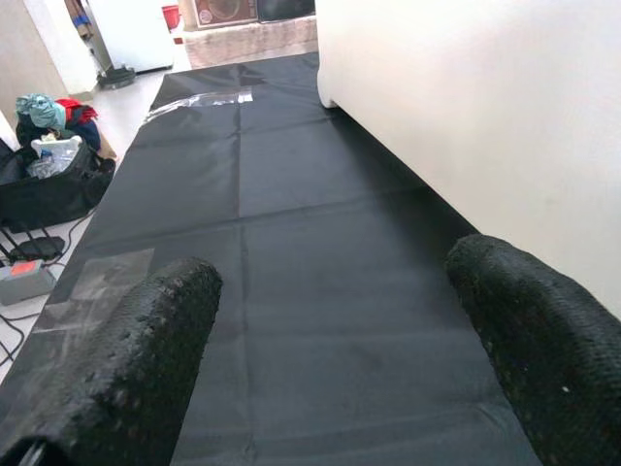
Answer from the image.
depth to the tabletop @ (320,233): 31.4 centimetres
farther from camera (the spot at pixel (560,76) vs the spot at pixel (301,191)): The spot at pixel (301,191)
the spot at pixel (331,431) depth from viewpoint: 19.0 centimetres
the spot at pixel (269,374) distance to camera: 21.7 centimetres
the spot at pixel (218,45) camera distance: 110.4 centimetres
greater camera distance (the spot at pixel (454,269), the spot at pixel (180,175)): The spot at pixel (180,175)
